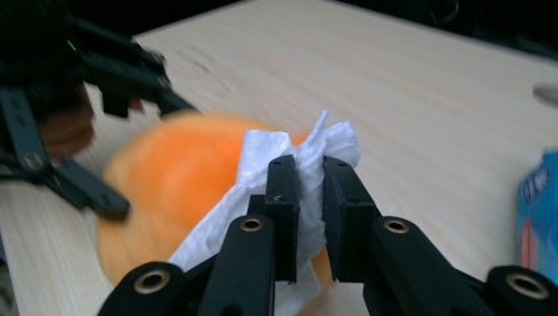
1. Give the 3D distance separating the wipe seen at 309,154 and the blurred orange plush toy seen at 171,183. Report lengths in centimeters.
5.5 centimeters
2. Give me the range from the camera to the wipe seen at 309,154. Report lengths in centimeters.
11.2 centimeters
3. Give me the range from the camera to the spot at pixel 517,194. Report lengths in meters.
0.236 meters
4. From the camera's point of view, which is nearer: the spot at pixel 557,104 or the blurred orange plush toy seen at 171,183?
the blurred orange plush toy seen at 171,183
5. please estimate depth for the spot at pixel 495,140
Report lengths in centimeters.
28.3 centimeters
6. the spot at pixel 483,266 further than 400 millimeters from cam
no
